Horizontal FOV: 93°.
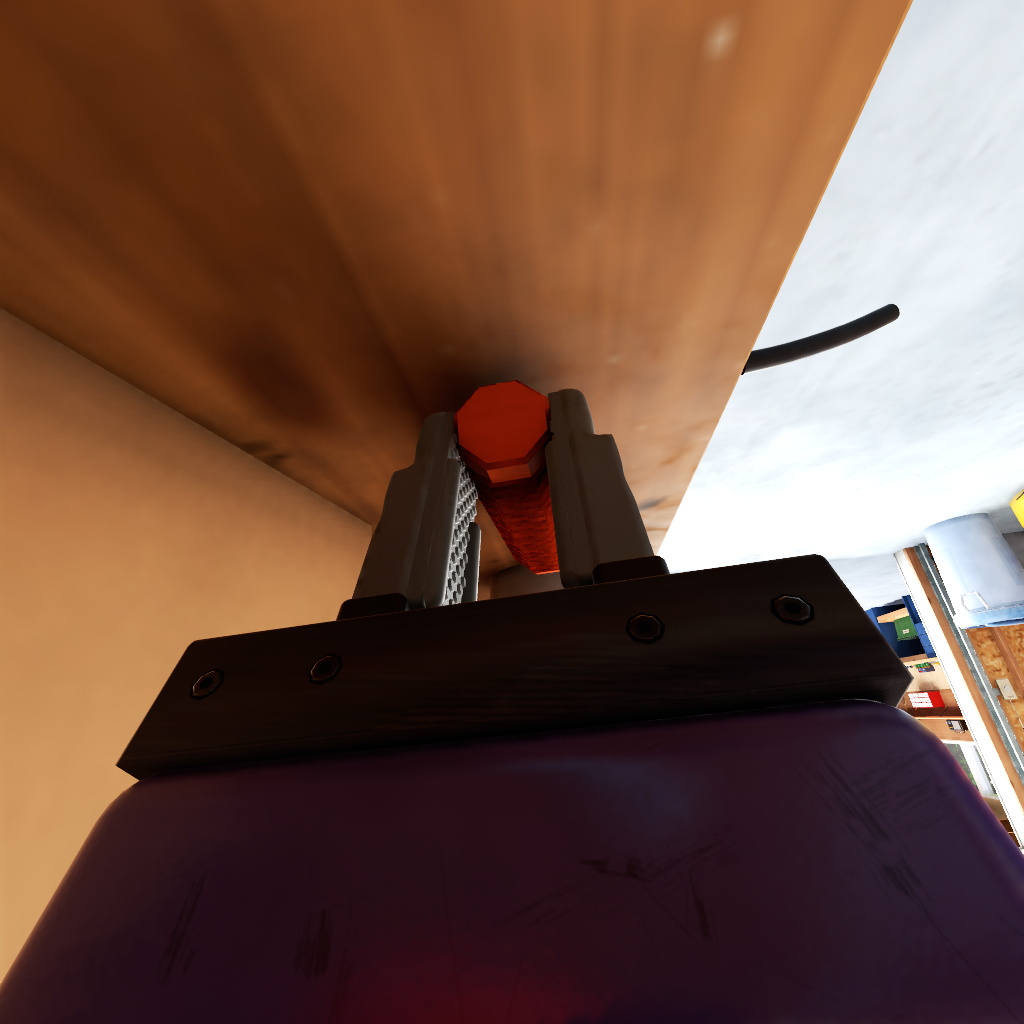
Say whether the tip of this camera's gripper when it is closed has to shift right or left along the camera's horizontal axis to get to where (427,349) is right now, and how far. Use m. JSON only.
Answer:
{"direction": "left", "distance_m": 0.025}

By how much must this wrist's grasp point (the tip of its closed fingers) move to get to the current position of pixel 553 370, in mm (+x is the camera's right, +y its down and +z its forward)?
(14, -24, 5)

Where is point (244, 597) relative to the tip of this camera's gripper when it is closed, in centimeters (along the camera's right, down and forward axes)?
(-9.3, 5.2, 1.6)

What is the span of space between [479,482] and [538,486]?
18 mm

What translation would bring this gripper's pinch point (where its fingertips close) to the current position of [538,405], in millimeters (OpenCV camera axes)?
(8, -7, -17)

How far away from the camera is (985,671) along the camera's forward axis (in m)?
3.83

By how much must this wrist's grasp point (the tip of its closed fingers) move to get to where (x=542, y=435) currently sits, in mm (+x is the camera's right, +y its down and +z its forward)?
(9, 2, -21)

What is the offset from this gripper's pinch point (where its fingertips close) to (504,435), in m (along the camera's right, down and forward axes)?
(-0.001, 0.001, -0.019)

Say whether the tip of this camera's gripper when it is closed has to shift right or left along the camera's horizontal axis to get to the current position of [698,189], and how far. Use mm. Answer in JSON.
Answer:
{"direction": "right", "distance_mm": 42}

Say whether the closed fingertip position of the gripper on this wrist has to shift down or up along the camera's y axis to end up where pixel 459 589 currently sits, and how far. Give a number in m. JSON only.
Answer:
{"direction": "down", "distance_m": 0.041}

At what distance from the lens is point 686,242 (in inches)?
4.65

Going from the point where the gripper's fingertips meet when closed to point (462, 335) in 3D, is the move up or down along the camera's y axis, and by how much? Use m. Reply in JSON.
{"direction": "up", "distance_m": 0.028}

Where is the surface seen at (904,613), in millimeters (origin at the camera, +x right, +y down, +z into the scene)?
(5465, 1413, 6686)

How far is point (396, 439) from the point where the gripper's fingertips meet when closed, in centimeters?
5.5

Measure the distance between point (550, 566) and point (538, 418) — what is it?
0.11 meters

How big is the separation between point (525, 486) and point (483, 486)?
14mm

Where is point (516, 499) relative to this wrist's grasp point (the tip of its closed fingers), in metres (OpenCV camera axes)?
(0.002, 0.019, -0.003)

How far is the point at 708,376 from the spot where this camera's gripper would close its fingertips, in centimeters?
7.5

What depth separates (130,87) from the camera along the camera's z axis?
81 millimetres

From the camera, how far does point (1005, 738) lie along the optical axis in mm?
3622
